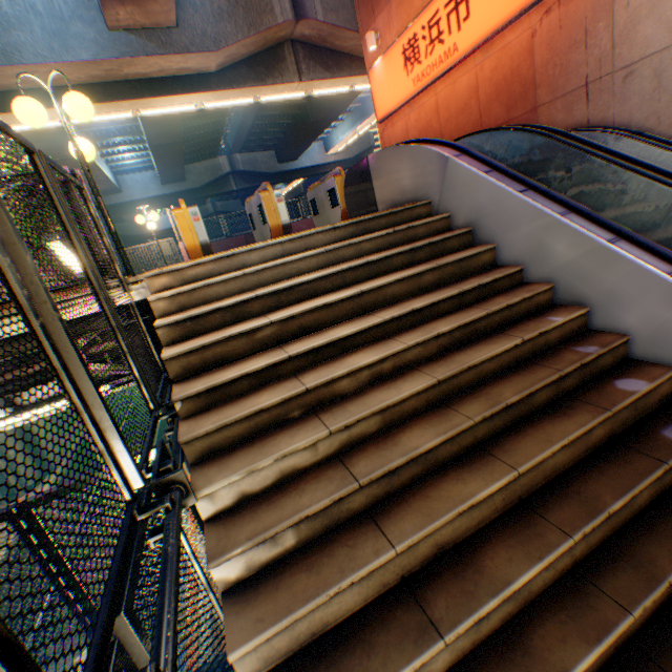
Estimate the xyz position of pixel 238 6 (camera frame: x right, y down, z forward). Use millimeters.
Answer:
(-3453, -11703, 11945)

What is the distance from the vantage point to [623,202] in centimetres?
451

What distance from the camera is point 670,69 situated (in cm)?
539

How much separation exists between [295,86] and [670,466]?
693 inches

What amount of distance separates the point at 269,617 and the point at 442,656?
3.15ft

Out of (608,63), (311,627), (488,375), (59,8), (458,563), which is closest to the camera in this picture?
(311,627)

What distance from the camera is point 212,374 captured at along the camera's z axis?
9.96 feet

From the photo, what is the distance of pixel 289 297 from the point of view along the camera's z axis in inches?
146

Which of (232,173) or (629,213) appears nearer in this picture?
(629,213)

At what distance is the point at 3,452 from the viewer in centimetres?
1214

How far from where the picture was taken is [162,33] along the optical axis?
36.9ft

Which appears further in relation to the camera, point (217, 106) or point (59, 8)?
point (217, 106)

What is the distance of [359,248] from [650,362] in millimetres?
3181

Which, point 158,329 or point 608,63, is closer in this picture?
point 158,329

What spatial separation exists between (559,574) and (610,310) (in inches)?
96.5

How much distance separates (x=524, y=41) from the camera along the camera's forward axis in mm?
7133

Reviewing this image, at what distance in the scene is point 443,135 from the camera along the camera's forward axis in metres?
9.88

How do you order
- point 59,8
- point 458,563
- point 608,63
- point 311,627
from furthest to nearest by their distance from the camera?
point 59,8 > point 608,63 > point 458,563 > point 311,627

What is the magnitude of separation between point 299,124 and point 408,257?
27500 mm

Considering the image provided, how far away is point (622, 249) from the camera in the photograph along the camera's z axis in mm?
3146

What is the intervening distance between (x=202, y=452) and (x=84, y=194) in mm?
3202

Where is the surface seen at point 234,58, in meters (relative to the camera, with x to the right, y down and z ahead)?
(-3.92, -10.73, 12.98)

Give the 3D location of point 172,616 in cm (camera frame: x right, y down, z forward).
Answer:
(-65, 111, 133)
